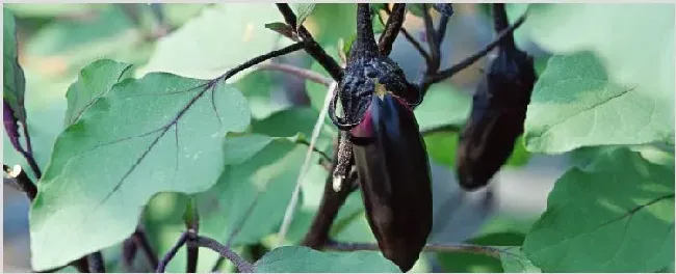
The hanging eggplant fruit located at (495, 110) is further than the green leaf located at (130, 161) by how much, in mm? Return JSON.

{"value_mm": 253}

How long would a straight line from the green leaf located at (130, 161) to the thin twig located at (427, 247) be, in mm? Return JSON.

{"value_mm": 307}

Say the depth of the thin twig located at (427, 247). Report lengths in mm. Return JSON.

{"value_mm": 1124}

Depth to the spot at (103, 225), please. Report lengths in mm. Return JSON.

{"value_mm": 876}

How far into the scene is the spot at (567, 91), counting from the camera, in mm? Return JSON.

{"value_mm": 953}

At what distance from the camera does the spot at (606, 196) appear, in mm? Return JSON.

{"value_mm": 1056}

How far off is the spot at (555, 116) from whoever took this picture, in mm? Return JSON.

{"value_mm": 948}

